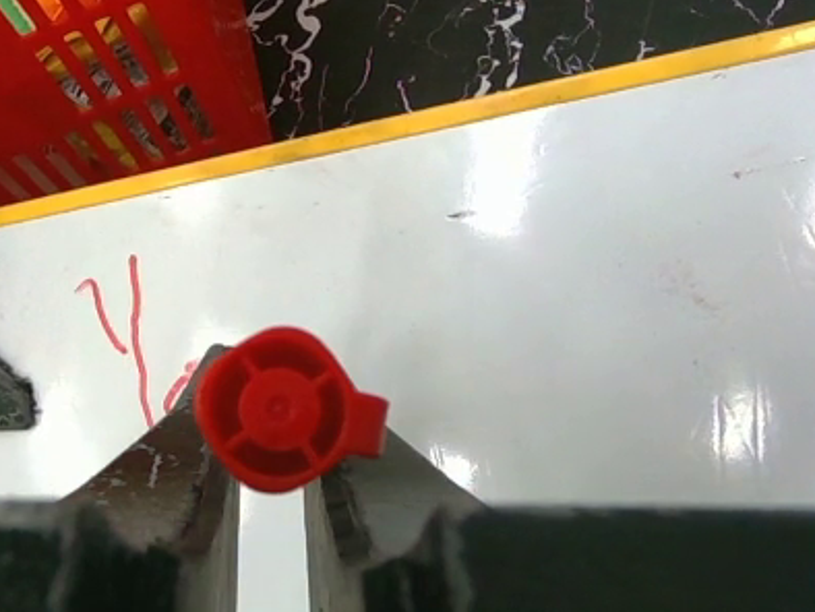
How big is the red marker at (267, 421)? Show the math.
Actual size ≈ 1.6 cm
Endpoints: (213, 453), (346, 377)
Apparent size = √((346 − 213)² + (453 − 377)²) = 153 px
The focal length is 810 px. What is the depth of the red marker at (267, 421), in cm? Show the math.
Depth = focal length × actual size / apparent size = 810 × 1.6 / 153 = 8.5 cm
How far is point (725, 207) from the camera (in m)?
0.18
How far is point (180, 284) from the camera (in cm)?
23.2
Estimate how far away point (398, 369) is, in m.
0.21
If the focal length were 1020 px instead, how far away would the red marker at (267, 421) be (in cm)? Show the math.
Depth = focal length × actual size / apparent size = 1020 × 1.6 / 153 = 10.7 cm
